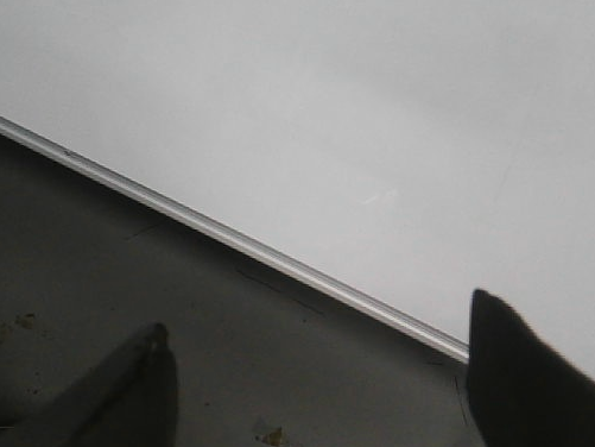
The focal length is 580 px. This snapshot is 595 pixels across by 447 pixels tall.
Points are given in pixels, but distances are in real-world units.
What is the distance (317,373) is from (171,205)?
2.140 feet

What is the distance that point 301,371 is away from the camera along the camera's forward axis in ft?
3.564

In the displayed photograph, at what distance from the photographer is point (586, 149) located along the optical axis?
14.35 inches

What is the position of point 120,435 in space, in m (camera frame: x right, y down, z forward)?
(-0.026, 0.032, 0.090)

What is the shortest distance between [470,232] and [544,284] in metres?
0.067

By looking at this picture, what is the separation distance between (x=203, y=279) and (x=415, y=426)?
0.478 meters

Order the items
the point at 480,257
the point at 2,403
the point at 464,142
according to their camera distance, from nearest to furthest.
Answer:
1. the point at 464,142
2. the point at 480,257
3. the point at 2,403

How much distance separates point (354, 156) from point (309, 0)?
11.5 cm

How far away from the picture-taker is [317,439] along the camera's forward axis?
1037 mm

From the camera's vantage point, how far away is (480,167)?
39.9cm

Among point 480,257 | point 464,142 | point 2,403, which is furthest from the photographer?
point 2,403

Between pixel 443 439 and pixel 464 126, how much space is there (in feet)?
2.651

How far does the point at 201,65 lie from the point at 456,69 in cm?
19.3

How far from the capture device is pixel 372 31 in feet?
1.246

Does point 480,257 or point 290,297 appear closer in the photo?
point 480,257

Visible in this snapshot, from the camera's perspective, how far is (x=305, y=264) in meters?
0.500

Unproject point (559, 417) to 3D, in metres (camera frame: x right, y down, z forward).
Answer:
(0.035, 0.026, 0.079)

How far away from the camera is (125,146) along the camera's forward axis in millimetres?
512

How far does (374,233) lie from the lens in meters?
0.460

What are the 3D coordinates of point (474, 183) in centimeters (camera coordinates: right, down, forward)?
(12.6, -2.8, 40.7)

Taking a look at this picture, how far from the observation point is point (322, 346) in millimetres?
1106

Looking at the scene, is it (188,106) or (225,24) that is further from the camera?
(188,106)

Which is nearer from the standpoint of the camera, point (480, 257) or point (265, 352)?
point (480, 257)
